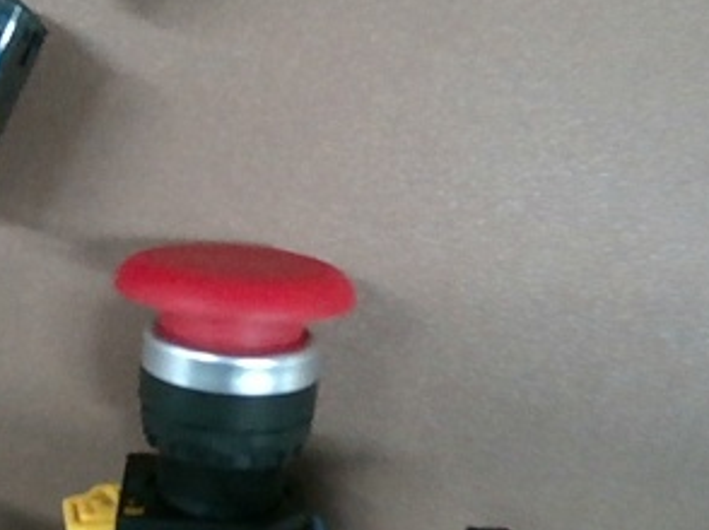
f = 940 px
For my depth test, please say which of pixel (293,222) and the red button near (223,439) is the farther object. pixel (293,222)
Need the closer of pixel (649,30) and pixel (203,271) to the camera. pixel (203,271)
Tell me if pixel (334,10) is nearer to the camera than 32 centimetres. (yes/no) Yes.
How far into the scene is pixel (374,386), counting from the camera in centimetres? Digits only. 17
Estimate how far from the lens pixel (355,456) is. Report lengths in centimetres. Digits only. 17
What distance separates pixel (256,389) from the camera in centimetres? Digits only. 14
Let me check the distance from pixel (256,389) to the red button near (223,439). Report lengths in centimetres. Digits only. 1
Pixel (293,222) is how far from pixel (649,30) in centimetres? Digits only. 7
